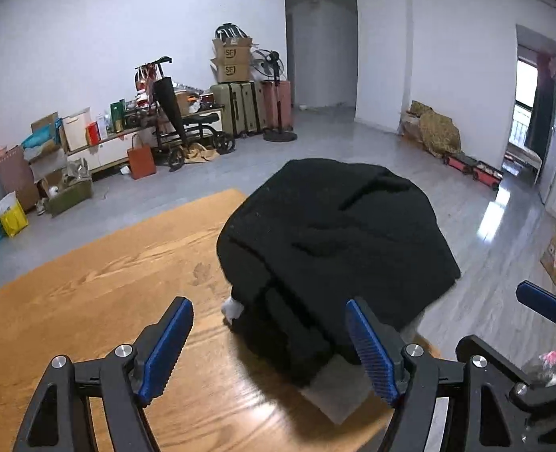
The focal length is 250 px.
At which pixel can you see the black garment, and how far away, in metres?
(331, 241), 0.245 metres

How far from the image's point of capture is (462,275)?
37.49 inches

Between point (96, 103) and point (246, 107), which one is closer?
point (96, 103)

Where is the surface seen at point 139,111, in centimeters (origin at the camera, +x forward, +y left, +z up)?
(167.5, 113.1, 96.5)

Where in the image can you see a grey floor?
[471, 241]

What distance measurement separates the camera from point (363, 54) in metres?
2.82

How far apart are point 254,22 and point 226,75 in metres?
0.89

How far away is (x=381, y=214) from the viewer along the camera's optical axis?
0.877 feet

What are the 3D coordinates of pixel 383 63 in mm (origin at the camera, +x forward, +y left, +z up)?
(2657, -1454, 2234)

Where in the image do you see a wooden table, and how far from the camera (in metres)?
(84, 305), 0.402 metres

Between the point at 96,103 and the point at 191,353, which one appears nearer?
the point at 191,353

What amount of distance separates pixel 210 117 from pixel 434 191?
1973 millimetres

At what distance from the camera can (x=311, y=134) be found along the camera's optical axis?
276.9 centimetres

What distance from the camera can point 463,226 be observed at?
4.188 feet

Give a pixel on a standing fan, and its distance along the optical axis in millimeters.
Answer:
(272, 69), 2304 millimeters

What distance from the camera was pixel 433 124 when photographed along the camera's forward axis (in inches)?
90.67

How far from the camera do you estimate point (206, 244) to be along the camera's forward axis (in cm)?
56.4

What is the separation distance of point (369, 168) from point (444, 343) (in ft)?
2.60

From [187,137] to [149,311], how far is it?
2.02 metres

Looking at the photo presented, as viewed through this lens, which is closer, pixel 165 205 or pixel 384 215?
pixel 384 215

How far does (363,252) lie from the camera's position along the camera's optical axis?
0.764 ft
